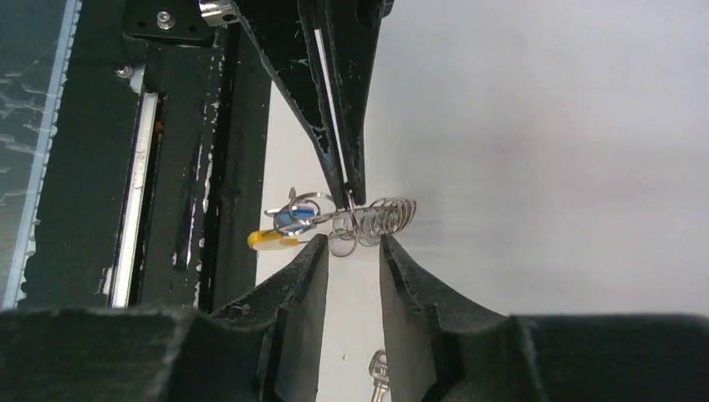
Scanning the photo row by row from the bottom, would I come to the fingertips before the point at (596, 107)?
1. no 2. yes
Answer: 2.
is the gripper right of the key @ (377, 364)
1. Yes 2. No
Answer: 2.
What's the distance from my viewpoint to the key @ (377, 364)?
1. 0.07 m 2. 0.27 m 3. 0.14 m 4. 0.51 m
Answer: 2.
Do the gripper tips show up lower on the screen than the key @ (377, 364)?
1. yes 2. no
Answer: 2.
